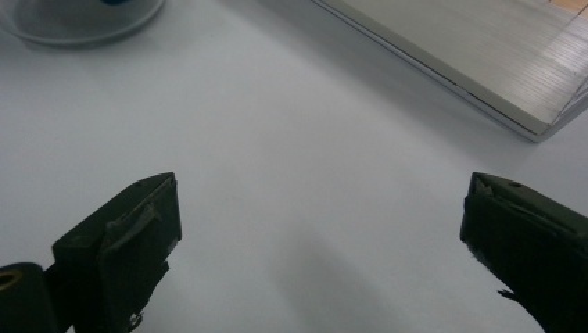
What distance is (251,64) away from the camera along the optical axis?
221 mm

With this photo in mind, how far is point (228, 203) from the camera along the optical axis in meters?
0.161

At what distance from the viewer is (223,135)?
185mm

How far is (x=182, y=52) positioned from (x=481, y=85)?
21.4 centimetres

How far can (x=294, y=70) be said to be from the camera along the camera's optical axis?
0.222m

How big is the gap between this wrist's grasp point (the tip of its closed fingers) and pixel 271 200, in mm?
57

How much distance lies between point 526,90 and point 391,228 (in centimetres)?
14.2

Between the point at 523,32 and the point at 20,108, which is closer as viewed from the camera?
the point at 20,108

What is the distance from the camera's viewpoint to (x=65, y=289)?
56 mm

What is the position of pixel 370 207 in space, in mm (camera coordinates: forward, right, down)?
(165, 42, 23)

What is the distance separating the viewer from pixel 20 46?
0.213m

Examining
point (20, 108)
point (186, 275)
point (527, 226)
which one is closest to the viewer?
point (527, 226)

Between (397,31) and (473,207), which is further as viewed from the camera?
(397,31)

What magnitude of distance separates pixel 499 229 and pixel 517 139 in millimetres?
161

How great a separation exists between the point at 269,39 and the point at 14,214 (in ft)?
0.639

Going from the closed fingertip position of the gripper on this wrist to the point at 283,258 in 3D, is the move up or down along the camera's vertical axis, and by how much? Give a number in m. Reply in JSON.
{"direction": "down", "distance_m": 0.039}

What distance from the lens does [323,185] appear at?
0.171 meters

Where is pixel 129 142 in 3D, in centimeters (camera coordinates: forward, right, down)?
(17.7, -9.7, -1.4)

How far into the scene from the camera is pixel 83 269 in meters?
0.055

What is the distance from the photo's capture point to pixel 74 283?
56 mm

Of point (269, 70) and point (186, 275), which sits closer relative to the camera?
point (186, 275)

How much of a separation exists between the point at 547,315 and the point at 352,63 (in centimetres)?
19.8

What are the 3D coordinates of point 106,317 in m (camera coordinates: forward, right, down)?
(0.058, -0.036, 0.029)

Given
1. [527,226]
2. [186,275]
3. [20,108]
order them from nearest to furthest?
[527,226], [186,275], [20,108]

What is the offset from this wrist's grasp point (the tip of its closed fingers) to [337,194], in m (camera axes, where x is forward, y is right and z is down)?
(0.056, 0.016, 0.009)

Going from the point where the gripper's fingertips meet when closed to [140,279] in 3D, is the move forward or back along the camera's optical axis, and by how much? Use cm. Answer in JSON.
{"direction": "back", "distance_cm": 4.5}
